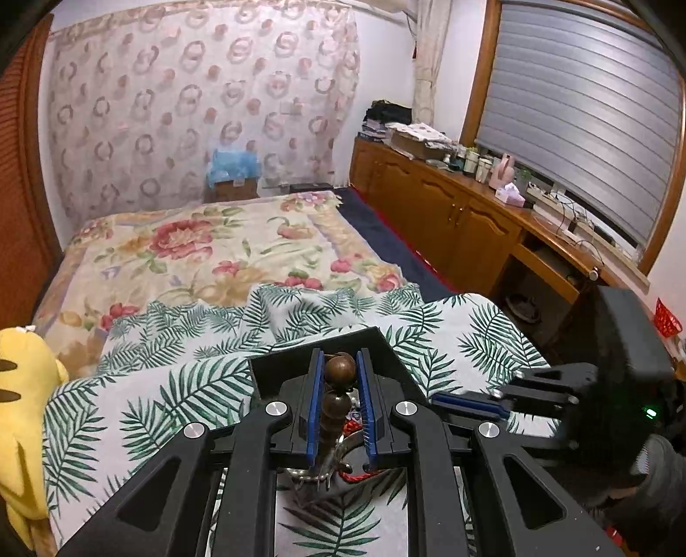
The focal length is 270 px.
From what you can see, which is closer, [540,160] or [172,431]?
[172,431]

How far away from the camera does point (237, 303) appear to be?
691 millimetres

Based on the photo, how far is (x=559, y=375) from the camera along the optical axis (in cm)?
14.8

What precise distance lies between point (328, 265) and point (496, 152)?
149.3 centimetres

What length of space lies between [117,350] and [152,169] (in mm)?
1515

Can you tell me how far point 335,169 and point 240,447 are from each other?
228.3 centimetres

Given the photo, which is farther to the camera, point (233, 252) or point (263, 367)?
point (233, 252)

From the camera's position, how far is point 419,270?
975 millimetres

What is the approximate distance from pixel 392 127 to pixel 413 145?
0.725 ft

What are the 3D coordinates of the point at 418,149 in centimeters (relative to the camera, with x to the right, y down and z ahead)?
(47.9, -82.8, 153.4)

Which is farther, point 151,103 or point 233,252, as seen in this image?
point 151,103

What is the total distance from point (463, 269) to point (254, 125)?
1.672 meters

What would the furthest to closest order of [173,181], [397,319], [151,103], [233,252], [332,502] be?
[173,181] → [151,103] → [233,252] → [397,319] → [332,502]

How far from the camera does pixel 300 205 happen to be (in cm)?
125.1

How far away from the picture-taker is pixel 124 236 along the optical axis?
831mm

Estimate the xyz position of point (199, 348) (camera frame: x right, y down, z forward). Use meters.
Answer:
(-0.328, 0.156, 0.537)

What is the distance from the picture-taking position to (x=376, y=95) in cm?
182.5

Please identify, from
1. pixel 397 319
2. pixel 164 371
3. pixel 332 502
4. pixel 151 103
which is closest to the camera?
pixel 332 502

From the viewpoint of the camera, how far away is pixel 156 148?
1.330 m

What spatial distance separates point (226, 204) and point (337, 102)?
4.098 ft

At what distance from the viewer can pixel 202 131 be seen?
145.6cm

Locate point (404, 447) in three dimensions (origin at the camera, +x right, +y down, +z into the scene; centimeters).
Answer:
(1.8, 4.8, 6.4)

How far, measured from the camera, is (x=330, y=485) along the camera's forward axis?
17.8 centimetres
